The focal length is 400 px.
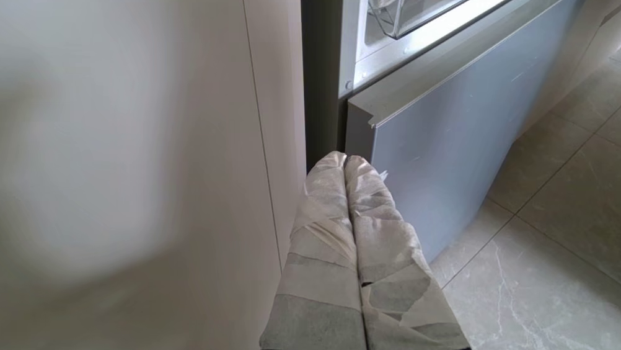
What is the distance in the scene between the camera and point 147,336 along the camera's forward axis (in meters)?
0.534

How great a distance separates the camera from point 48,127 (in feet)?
0.964

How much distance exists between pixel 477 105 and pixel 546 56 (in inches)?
10.09

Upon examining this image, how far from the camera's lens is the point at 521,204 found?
1362 mm

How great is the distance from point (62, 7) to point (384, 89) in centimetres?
35.8

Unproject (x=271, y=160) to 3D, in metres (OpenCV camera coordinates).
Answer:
(-0.049, -0.018, 0.506)

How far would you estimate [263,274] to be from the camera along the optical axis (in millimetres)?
669

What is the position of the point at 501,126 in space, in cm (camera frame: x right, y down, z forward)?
(40.0, -10.1, 85.4)

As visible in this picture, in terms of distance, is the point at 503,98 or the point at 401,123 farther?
the point at 503,98

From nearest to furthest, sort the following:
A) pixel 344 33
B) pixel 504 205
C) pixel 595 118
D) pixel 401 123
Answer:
1. pixel 344 33
2. pixel 401 123
3. pixel 504 205
4. pixel 595 118

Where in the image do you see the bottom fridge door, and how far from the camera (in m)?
(438, 149), 0.658 m

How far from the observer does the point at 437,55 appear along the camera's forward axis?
1.854ft

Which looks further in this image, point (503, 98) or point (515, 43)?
point (503, 98)

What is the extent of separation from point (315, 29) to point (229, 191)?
0.208m

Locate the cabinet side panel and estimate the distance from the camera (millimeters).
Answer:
(97,149), 331 millimeters

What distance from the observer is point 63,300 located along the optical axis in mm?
397

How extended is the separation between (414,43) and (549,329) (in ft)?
3.152

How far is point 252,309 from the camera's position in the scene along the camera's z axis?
71.4 centimetres

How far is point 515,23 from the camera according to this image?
62.3 centimetres
